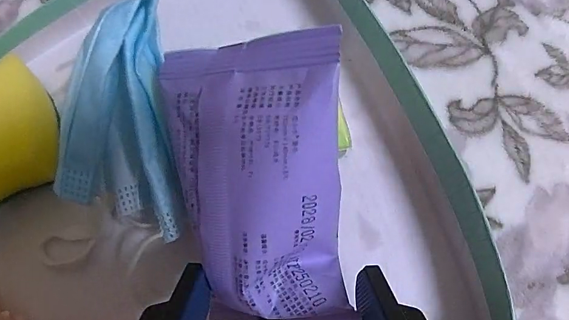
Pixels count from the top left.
Q1. If the wrist camera rolled 180 degrees about its lens axis, on which side of the blue face mask would the purple packet near (x=249, y=110) appear, right or left?
A1. left

Q2. If someone pokes the left side of the blue face mask from the camera's perspective, does it slide closer or farther with respect to the purple packet near (x=249, y=110)?
A2. closer

